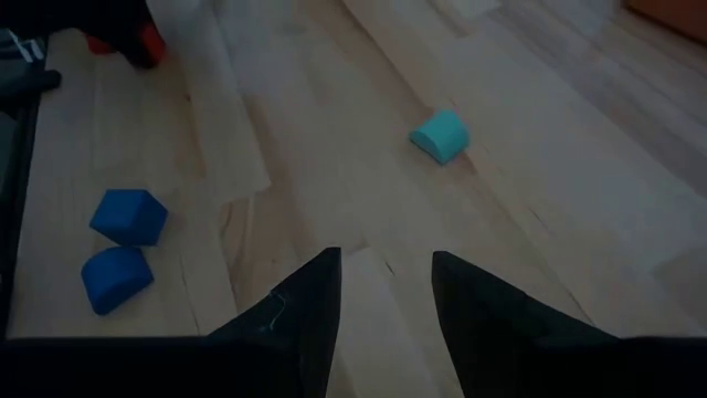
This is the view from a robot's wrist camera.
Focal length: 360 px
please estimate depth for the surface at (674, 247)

21.2 centimeters

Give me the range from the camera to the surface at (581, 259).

21.5 centimeters

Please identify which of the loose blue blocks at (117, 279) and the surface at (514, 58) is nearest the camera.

The loose blue blocks at (117, 279)

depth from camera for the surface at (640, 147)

25.1 centimeters

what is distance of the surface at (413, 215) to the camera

24.6 centimeters

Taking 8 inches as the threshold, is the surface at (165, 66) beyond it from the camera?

Yes

